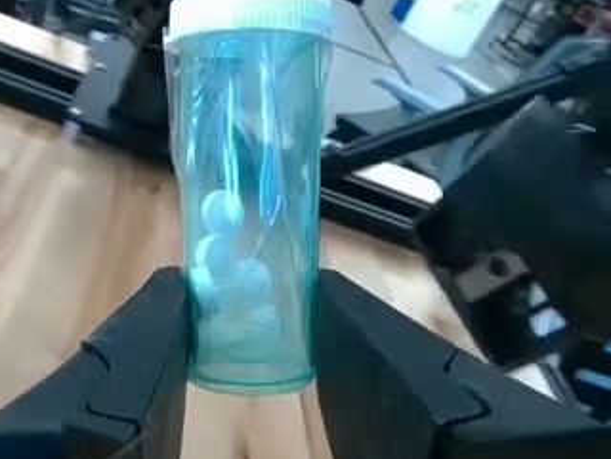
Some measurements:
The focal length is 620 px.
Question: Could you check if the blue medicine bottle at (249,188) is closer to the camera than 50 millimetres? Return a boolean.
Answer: False

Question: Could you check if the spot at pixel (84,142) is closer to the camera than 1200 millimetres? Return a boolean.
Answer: True

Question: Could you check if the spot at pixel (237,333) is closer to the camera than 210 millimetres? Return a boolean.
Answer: True

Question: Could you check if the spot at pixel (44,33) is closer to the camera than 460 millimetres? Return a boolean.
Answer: False

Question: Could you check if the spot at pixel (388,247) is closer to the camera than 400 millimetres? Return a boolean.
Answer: False

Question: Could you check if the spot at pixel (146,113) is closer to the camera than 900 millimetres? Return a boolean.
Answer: True

